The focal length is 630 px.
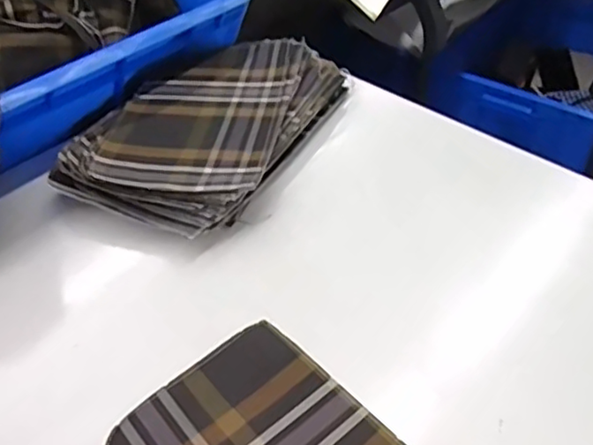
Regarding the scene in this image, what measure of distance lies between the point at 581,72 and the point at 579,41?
0.328 ft

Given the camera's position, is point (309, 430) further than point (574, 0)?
No

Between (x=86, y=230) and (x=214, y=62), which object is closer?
(x=86, y=230)

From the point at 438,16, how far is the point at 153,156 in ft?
3.085

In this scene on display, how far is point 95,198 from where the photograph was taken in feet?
1.706

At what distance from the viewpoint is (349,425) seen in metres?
0.386

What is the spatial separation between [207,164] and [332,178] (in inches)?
4.98

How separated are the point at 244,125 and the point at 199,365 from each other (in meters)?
0.239

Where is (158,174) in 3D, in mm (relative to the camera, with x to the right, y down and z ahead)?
(-114, -40, 518)

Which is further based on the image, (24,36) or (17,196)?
(24,36)

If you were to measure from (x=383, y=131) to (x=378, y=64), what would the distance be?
816mm

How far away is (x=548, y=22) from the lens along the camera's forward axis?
1427 mm

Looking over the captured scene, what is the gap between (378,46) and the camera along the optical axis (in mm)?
1404

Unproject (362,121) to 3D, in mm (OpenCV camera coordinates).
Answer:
(67, -104, 641)

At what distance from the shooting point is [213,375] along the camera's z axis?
41.4 cm

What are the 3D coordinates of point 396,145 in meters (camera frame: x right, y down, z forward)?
(0.103, -0.080, 0.645)

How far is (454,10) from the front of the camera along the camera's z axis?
1343mm

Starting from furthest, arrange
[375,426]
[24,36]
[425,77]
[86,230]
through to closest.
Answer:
1. [425,77]
2. [24,36]
3. [86,230]
4. [375,426]

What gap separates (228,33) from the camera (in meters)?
0.711

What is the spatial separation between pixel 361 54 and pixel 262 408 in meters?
1.149

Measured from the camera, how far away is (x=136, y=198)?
0.505 m

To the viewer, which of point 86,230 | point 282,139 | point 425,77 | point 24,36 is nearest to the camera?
point 86,230

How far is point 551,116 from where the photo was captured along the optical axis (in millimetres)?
1104
